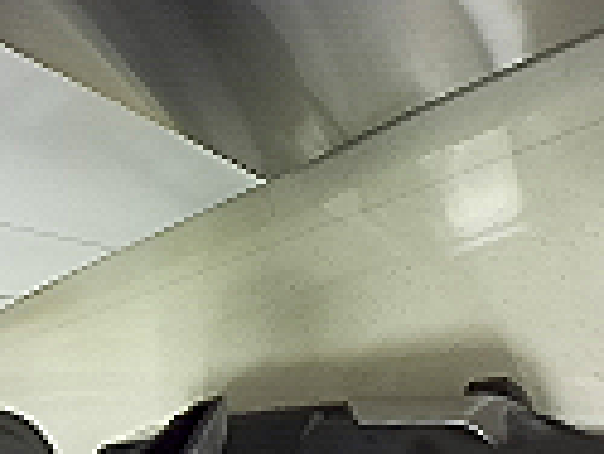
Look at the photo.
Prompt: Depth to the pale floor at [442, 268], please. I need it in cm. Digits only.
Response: 75.5

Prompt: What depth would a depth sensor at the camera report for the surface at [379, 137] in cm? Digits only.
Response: 87.7

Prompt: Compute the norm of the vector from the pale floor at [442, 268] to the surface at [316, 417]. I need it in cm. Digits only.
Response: 34.8

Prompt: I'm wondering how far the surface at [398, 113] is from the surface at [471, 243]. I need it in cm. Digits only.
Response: 25.4

